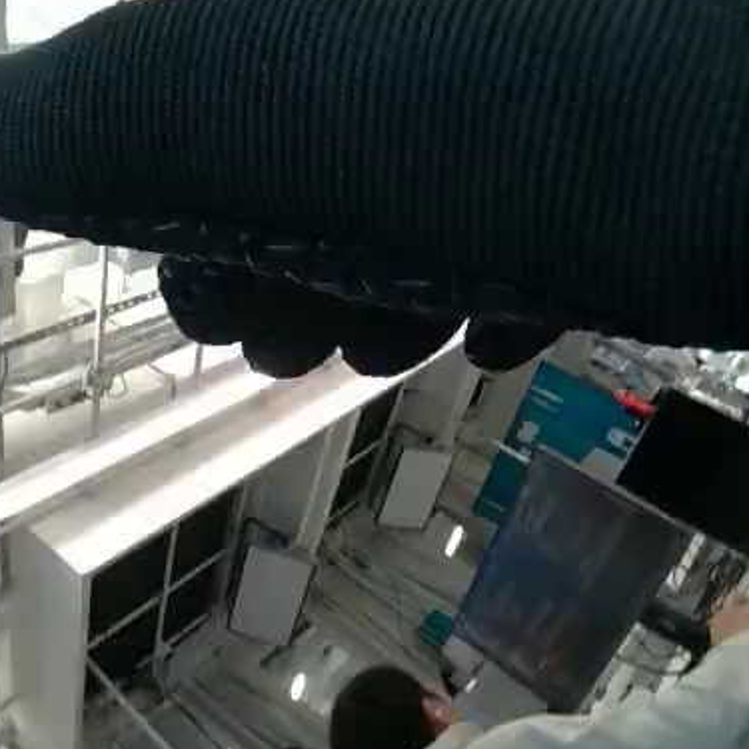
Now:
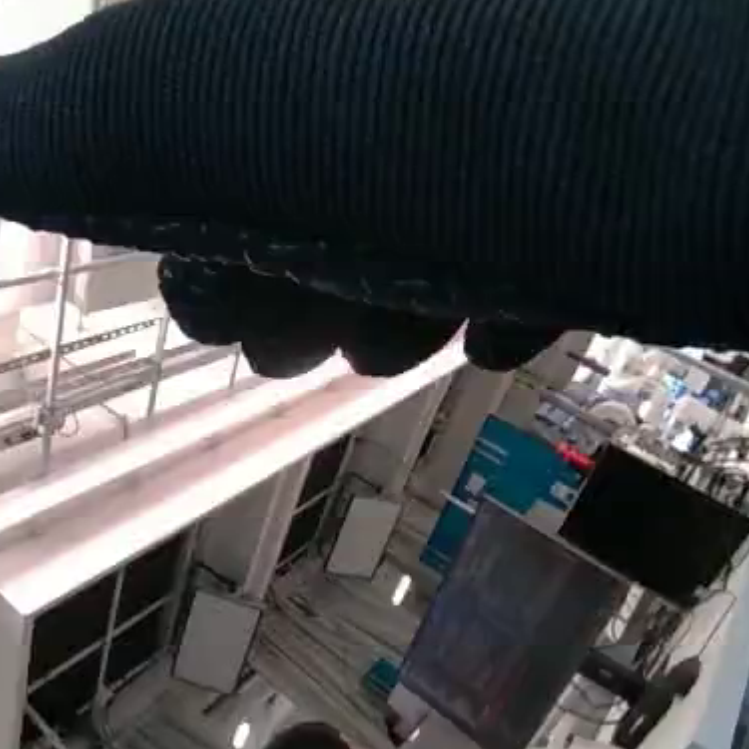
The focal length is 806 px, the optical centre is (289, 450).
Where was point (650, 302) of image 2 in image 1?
on the gripper
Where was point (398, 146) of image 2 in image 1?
on the gripper
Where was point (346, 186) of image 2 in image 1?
on the gripper
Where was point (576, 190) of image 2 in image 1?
on the gripper
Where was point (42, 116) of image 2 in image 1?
on the gripper
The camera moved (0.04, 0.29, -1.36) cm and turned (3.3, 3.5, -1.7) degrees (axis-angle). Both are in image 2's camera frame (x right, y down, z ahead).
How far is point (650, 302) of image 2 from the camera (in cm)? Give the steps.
In image 1: it moves with the camera, so can't triangulate
Estimated depth ≈ 5.8 cm
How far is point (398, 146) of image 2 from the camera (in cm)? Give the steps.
In image 1: it moves with the camera, so can't triangulate
Estimated depth ≈ 6.1 cm
